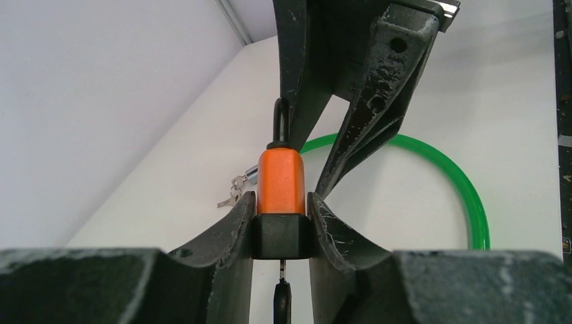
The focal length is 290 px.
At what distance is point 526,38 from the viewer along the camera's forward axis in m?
0.350

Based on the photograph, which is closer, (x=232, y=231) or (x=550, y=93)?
(x=232, y=231)

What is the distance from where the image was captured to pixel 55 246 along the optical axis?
0.545 m

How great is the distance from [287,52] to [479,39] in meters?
0.365

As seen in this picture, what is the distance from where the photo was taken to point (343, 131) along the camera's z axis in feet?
0.538

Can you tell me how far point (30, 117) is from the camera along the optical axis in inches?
20.06

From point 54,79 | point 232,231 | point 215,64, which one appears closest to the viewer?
point 232,231

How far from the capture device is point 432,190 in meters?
0.272

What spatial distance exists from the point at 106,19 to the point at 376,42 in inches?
26.54

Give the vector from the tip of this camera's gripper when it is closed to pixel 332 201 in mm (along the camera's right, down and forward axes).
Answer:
(51, 25, 171)

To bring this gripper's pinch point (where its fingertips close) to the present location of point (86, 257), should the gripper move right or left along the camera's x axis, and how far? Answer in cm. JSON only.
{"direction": "left", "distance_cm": 2.1}

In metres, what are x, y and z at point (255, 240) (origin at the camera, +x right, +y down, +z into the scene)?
(-0.012, 0.029, 0.106)

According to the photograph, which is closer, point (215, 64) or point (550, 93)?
point (550, 93)

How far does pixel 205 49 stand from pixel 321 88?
0.700m

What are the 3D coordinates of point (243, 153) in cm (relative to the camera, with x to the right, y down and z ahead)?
(-7.3, -1.5, 47.5)

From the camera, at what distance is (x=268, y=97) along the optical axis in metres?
0.572

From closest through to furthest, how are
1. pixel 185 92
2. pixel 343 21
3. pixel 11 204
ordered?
1. pixel 343 21
2. pixel 11 204
3. pixel 185 92

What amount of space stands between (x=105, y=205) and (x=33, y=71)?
0.273 m

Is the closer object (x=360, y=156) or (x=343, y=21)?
(x=343, y=21)

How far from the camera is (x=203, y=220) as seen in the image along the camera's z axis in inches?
15.97

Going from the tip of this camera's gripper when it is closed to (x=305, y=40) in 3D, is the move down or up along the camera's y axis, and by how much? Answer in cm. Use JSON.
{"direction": "up", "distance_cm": 8.0}

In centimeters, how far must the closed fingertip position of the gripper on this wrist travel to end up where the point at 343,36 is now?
9.3

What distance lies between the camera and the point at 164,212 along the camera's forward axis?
46.5 centimetres

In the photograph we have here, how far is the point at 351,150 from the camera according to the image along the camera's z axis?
0.167 meters

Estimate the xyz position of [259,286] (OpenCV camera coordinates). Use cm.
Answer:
(-2.9, 12.5, 29.1)

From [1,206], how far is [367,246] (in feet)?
2.133

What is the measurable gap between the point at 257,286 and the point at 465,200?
0.690 ft
